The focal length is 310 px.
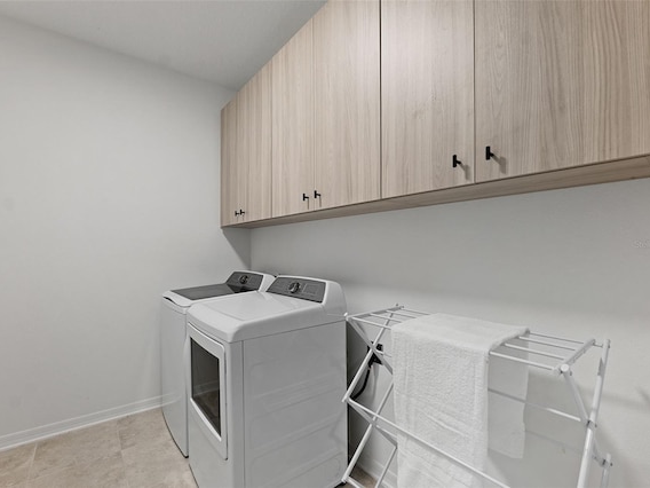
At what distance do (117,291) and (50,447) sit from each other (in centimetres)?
95

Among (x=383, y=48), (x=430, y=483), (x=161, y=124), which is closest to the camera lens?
(x=430, y=483)

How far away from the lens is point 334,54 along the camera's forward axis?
1.36 metres

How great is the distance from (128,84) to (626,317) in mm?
2896

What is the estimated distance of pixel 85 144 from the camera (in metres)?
1.96

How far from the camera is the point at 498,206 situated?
1.20 meters

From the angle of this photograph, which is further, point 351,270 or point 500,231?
point 351,270

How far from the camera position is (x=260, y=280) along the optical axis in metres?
2.07

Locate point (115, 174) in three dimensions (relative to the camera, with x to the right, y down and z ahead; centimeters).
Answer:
(-147, -48, 207)

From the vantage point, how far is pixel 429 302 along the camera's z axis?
1.41m

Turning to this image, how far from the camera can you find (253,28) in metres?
1.87

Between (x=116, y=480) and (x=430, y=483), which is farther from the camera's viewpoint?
(x=116, y=480)

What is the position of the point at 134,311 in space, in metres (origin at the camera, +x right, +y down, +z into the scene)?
(-1.37, 0.48, 2.14)

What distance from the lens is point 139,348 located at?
7.09 feet

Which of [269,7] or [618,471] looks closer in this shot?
[618,471]

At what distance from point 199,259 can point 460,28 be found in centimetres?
220

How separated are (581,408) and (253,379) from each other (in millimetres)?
1034

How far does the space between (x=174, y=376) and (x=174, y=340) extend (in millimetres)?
215

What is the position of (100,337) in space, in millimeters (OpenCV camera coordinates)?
(-1533, 634, 2015)

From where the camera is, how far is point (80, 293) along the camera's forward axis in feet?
6.38

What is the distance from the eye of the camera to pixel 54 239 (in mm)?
1856

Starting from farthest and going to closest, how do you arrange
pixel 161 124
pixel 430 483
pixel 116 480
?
pixel 161 124, pixel 116 480, pixel 430 483

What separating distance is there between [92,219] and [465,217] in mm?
2246
